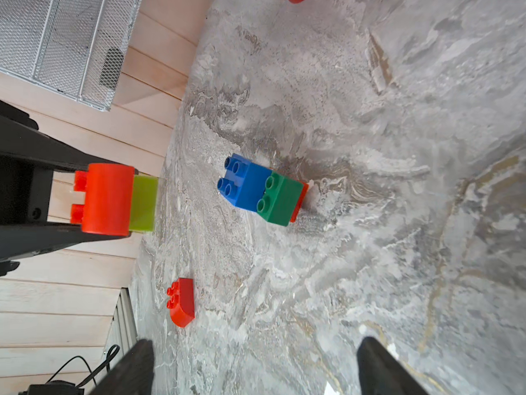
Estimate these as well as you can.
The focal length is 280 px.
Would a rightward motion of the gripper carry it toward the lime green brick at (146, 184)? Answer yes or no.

No.

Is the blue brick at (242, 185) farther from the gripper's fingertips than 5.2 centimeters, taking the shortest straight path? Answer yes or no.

Yes.

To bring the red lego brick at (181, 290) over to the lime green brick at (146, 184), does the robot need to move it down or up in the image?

Up.

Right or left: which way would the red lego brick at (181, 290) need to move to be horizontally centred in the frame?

Right.

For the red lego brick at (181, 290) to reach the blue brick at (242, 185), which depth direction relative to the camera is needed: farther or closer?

Closer.

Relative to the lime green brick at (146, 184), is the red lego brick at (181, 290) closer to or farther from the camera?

Farther.

